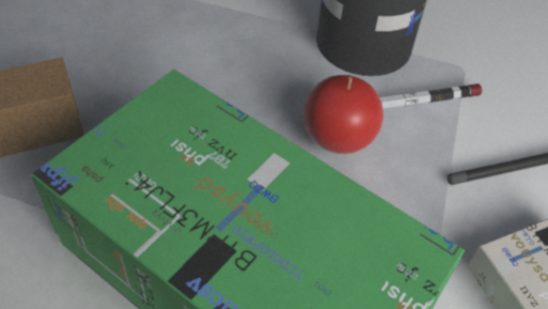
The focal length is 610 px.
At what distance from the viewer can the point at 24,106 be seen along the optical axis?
1.384 feet

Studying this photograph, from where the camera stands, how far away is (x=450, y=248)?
13.11 inches

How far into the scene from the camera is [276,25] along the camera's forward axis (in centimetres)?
55.9

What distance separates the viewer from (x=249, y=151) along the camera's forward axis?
36.9cm

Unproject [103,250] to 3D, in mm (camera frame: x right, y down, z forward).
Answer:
(-97, 54, 353)

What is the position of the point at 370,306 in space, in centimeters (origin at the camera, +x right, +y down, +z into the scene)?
(4.8, 7.6, 31.0)

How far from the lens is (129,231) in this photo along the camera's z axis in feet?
1.086

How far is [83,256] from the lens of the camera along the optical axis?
1.279 ft

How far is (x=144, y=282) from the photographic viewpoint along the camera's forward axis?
339mm

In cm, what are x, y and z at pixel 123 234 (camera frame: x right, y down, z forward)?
(-8.0, 4.2, 33.0)

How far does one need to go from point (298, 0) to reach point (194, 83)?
22.4cm

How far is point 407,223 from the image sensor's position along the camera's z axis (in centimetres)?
34.1

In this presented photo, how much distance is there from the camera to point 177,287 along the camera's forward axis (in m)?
0.313
